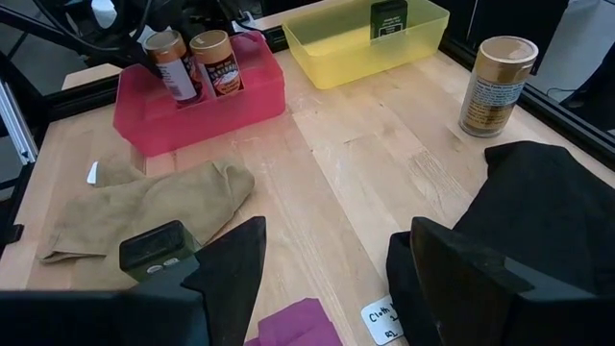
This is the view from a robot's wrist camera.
The picture puts point 19,135 at a depth of 50.9 cm.
In this image, the depth of the black cloth near 538,206 is roughly 29.4 cm.
The picture puts point 504,22 at a depth of 153.8 cm.
In camera coordinates, point 558,241 has a depth of 27.6 cm.
The real-world distance between point 588,223 and the black cloth near 538,206 is approximately 4.6 cm.
